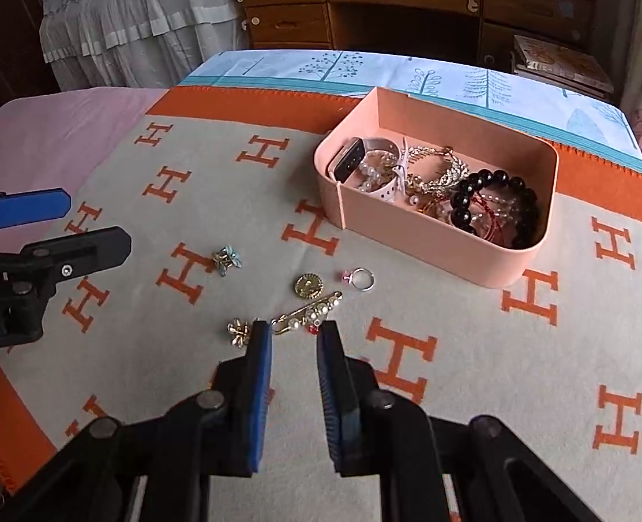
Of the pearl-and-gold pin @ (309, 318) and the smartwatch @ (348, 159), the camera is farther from the smartwatch.
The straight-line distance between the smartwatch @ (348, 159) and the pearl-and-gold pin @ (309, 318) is 131 millimetres.
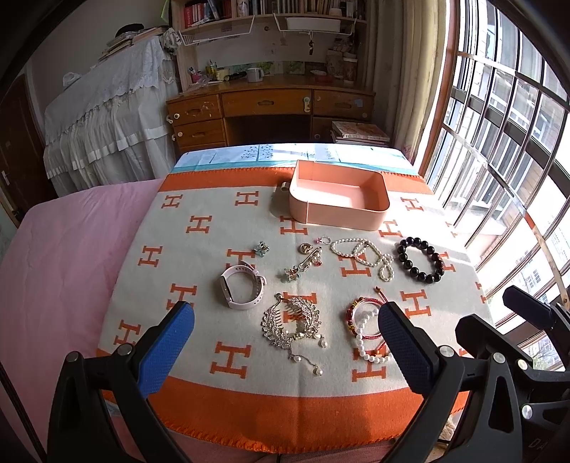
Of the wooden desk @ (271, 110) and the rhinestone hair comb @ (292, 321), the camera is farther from the wooden desk.
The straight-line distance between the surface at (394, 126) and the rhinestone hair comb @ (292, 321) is 1021 millimetres.
